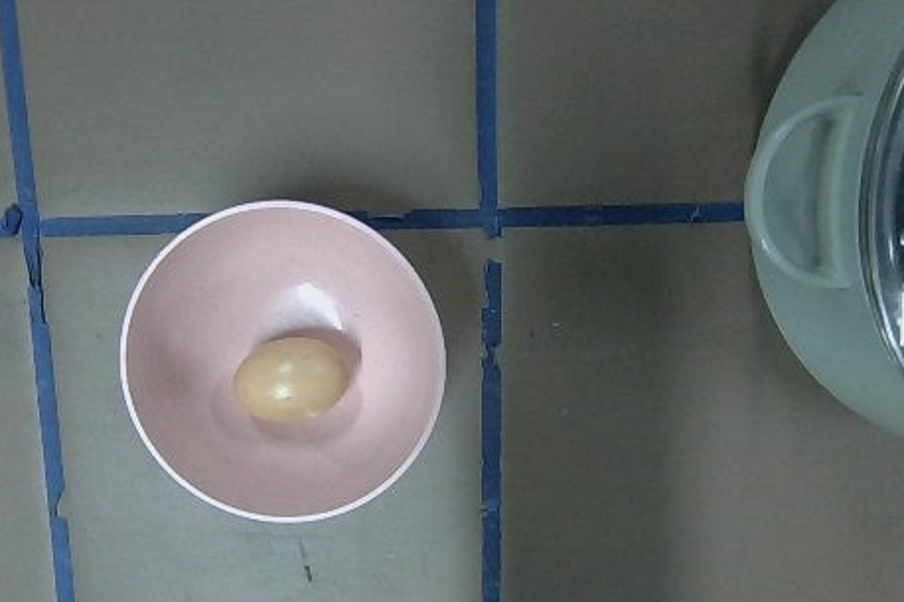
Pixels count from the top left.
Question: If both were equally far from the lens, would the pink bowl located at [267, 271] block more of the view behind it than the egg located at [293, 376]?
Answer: yes

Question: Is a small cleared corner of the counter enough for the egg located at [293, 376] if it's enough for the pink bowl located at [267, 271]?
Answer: yes

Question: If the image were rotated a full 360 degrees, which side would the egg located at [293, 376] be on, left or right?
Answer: left

